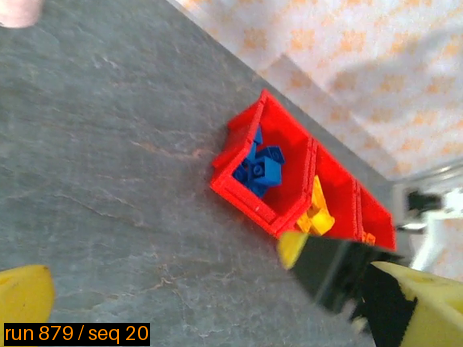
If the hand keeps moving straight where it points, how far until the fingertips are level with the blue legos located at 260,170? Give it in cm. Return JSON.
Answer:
{"result_cm": 33.0}
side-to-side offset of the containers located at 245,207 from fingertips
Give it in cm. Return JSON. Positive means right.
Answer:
{"right_cm": 5.4}
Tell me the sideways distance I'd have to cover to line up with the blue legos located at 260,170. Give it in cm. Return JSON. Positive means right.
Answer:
{"right_cm": 7.7}
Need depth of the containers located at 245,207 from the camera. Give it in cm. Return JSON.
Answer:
{"result_cm": 42.4}
